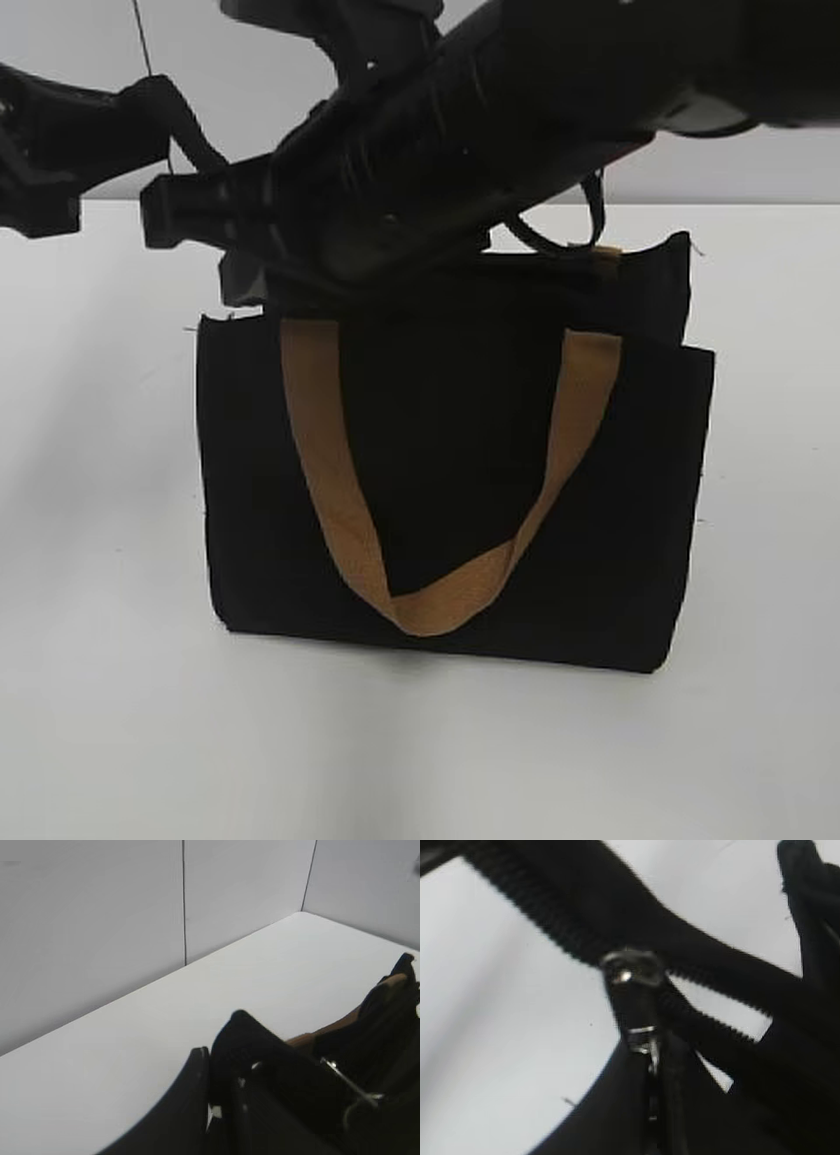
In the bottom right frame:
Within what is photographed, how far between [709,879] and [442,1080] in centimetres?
27.2

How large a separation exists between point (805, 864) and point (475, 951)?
1.140 ft

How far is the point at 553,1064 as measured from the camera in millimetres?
353

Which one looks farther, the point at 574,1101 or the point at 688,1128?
the point at 574,1101

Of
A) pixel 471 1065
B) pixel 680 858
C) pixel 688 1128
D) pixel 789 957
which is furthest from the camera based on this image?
pixel 471 1065

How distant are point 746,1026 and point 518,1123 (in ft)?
0.61

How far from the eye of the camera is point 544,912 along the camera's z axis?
0.287 feet

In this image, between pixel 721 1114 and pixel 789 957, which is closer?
pixel 721 1114

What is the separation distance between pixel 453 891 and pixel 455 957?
6.5 centimetres

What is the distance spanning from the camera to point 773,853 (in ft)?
0.98

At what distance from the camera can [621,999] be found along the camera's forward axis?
0.10 m

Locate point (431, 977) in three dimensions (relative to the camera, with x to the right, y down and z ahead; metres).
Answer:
(-0.178, -0.019, 0.432)

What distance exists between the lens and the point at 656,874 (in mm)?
338

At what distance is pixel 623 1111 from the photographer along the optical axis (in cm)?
8.1

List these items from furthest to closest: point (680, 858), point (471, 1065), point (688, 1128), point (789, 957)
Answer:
point (471, 1065) → point (680, 858) → point (789, 957) → point (688, 1128)

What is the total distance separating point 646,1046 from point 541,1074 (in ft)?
0.88

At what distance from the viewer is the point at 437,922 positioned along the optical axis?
0.44m

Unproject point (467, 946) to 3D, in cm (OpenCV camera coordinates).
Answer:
(-14.2, -4.5, 41.8)

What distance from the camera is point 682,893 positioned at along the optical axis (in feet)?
1.07

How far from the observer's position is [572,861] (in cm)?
8.8

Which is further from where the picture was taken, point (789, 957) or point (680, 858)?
point (680, 858)

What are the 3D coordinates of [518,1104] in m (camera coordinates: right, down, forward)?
(-0.083, 0.079, 0.363)
